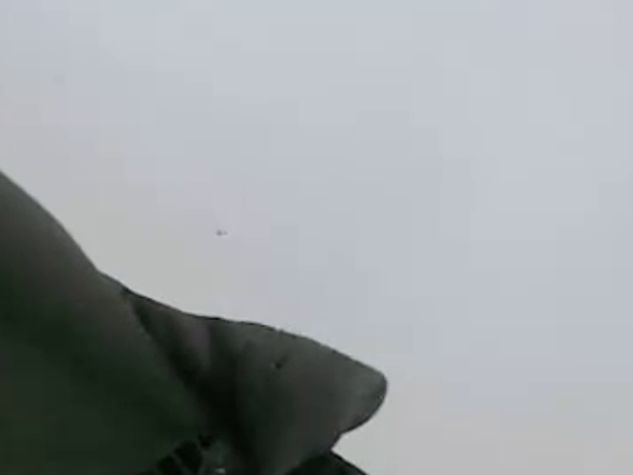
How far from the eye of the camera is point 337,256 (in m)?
0.325

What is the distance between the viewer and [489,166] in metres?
0.305

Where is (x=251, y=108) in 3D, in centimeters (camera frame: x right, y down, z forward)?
(-2.5, -4.9, 30.8)

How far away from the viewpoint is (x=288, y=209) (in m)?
0.319

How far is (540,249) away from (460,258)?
0.030m

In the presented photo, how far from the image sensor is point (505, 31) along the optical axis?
0.288m

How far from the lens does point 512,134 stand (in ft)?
0.982

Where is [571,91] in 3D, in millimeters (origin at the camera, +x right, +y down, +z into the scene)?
(89, -51, 292)

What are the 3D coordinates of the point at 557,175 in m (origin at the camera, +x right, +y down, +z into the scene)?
(0.088, -0.022, 0.304)

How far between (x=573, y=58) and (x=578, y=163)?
0.038 metres

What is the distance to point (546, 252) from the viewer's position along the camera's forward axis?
12.52 inches

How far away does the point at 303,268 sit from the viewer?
32.9cm

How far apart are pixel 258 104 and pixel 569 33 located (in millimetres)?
112

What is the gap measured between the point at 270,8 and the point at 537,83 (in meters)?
0.098

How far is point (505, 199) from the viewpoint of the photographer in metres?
0.310

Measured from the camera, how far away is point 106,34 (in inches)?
12.12

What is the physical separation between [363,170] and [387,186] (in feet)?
0.036
